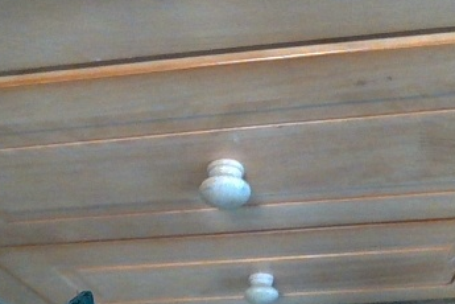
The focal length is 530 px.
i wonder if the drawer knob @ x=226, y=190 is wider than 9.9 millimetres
yep
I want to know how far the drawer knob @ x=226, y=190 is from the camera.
25.5 centimetres
